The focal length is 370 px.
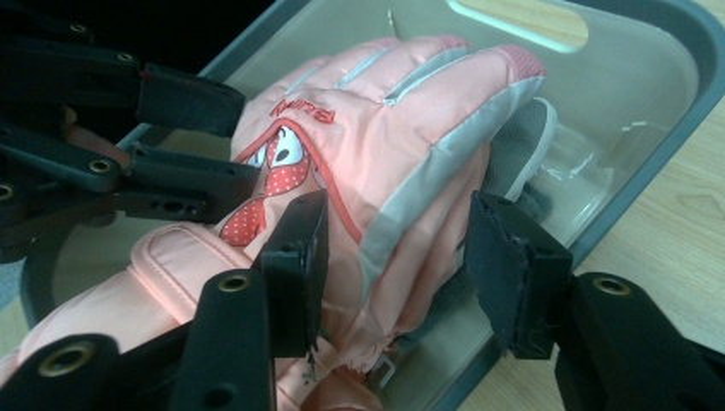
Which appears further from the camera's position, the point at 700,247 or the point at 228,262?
the point at 700,247

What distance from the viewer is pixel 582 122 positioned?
20.1 cm

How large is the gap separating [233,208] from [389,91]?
2.46 inches

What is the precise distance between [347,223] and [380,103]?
0.041 metres

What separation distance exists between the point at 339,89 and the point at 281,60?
106 millimetres

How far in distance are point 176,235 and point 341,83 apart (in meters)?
0.077

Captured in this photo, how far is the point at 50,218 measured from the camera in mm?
91

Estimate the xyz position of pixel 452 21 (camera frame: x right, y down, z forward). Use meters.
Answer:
(0.054, -0.109, 0.220)

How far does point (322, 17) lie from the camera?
22.0cm

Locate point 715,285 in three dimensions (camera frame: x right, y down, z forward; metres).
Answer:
(0.160, 0.036, 0.168)

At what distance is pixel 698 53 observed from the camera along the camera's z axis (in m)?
0.128

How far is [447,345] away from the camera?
188mm

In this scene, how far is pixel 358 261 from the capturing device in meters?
0.101

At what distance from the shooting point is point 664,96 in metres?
0.148

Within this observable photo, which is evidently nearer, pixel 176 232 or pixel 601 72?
pixel 176 232

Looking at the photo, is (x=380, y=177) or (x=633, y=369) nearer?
(x=633, y=369)

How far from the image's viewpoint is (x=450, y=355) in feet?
0.608
